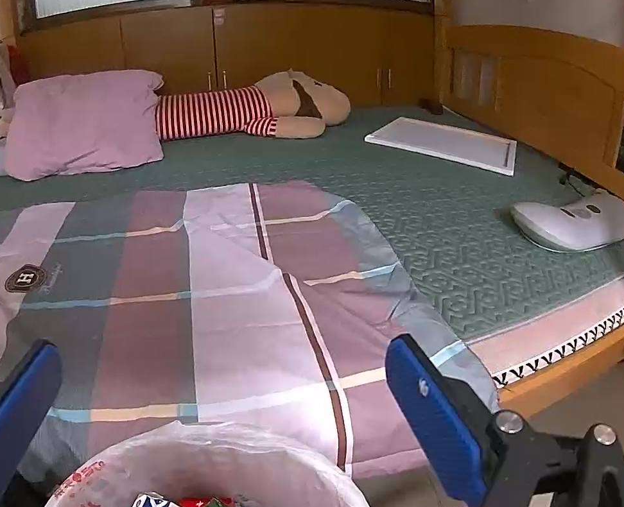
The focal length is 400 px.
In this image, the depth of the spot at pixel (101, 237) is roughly 670mm.
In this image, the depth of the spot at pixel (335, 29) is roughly 1522mm.
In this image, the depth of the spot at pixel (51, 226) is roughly 695mm.
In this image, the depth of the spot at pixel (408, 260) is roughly 660mm.
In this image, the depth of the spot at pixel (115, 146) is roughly 983mm.
